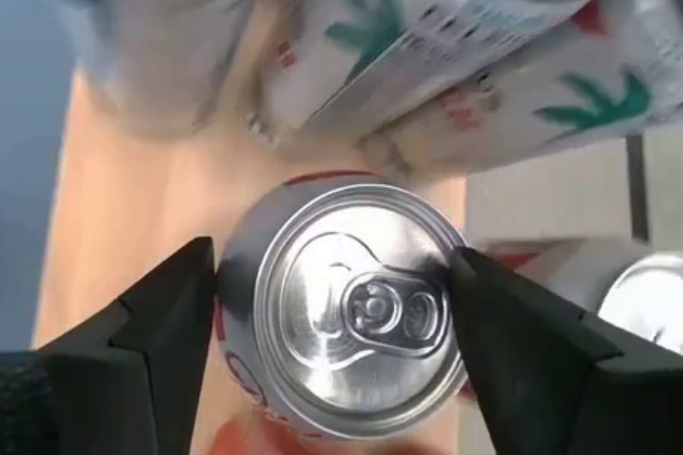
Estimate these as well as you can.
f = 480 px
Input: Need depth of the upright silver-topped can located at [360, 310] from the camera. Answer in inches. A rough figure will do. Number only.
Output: 4
